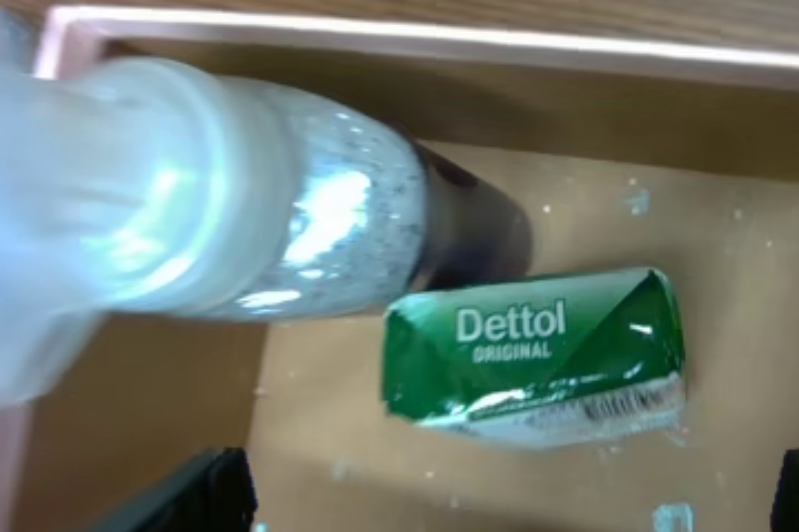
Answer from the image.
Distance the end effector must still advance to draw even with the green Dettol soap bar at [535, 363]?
43 mm
